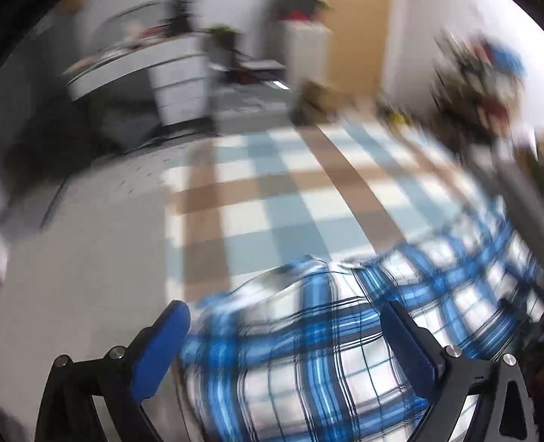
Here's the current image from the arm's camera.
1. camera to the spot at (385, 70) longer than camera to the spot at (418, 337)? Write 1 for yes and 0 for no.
1
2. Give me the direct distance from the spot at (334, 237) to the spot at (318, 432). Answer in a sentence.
The vector from the spot at (334, 237) to the spot at (318, 432) has a length of 27.2 cm.
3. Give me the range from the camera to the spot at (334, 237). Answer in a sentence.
In camera coordinates, the spot at (334, 237) has a depth of 35.0 cm.
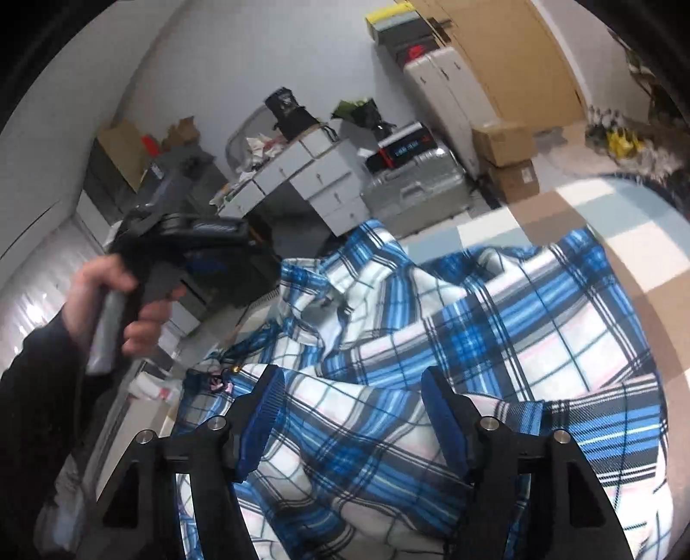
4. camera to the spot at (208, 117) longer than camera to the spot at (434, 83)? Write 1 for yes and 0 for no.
1
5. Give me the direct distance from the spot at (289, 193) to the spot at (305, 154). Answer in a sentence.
The vector from the spot at (289, 193) to the spot at (305, 154) has a length of 36.1 cm.
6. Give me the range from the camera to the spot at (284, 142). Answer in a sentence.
In camera coordinates, the spot at (284, 142) has a depth of 127.1 cm.
